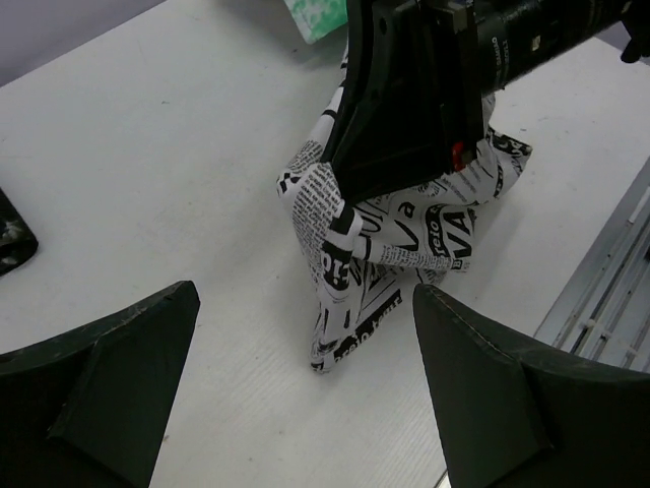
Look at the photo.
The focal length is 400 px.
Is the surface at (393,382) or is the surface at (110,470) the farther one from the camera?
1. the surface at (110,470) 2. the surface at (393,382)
2

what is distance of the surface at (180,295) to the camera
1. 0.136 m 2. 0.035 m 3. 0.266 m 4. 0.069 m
1

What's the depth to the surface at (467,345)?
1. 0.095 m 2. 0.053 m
1

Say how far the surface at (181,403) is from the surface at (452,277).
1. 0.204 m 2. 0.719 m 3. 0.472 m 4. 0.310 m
4

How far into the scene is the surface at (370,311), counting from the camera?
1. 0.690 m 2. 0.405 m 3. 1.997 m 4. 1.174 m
2

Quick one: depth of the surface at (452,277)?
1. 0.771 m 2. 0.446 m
2

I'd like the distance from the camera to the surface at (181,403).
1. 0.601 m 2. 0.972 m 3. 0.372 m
3

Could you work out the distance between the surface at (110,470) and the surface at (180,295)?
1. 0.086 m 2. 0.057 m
2

